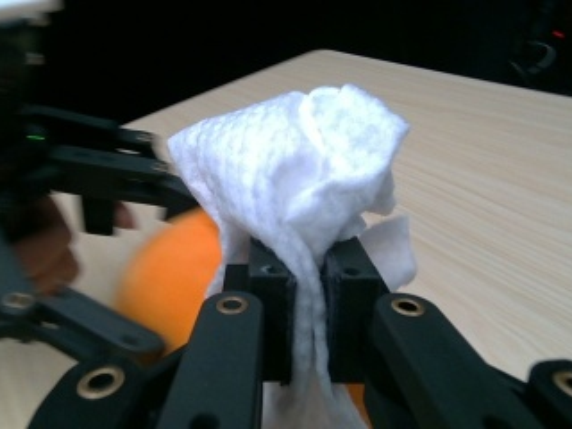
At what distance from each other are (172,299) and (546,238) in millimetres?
281

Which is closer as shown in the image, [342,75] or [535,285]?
[535,285]

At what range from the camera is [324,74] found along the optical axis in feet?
1.961

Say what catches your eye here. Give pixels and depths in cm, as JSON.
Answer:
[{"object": "plush", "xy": [174, 276], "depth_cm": 11.2}, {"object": "crumpled white wipe", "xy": [308, 168], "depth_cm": 8.6}]

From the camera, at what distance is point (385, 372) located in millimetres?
68

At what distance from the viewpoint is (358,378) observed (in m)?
0.080

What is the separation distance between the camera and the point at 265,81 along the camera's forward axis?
0.596 meters

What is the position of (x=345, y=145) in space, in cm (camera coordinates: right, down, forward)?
(1.3, -1.5, 8.8)

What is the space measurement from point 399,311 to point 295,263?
0.024 m

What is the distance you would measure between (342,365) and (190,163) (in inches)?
2.30

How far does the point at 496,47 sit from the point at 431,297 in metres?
1.771

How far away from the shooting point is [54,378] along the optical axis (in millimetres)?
226

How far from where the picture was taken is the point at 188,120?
50.7cm

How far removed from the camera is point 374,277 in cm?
7.7

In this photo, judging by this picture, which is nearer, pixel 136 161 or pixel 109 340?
pixel 109 340

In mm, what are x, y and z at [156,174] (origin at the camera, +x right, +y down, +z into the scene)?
(-57, -18, 166)

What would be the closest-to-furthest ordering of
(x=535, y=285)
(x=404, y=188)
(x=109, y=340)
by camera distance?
(x=109, y=340) < (x=535, y=285) < (x=404, y=188)

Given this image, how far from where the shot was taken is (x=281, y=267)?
0.081 metres
